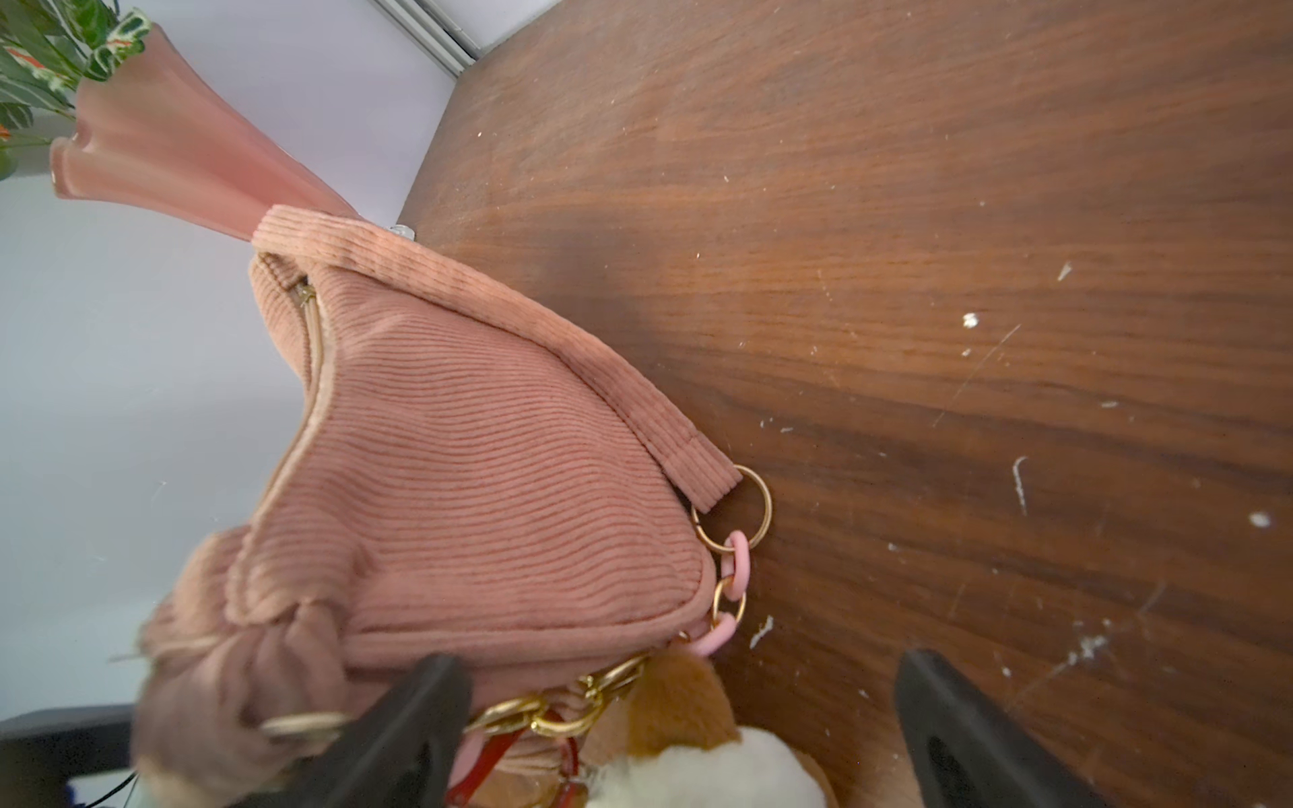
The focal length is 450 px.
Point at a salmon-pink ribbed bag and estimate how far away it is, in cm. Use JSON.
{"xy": [469, 520], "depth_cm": 13.8}
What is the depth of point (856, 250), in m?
0.187
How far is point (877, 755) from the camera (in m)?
0.131
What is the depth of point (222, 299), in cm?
52.5
